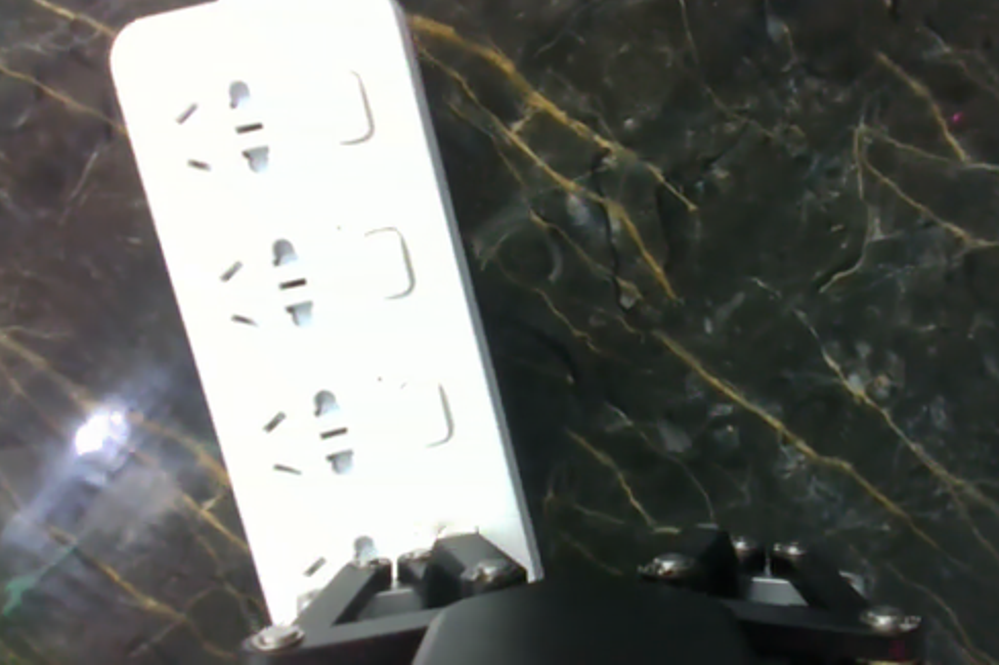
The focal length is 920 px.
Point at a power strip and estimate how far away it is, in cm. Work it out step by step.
Location: (269, 80)
Endpoints: (186, 330), (462, 262)
Apparent span = sqrt((462 - 186)**2 + (330 - 262)**2) = 284 px
Actual span ~ 7.5 cm
Depth = focal length * actual span / apparent span = 920 * 7.5 / 284 = 24.3 cm
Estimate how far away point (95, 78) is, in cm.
26.6
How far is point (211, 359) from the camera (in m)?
0.247
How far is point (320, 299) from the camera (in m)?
0.247
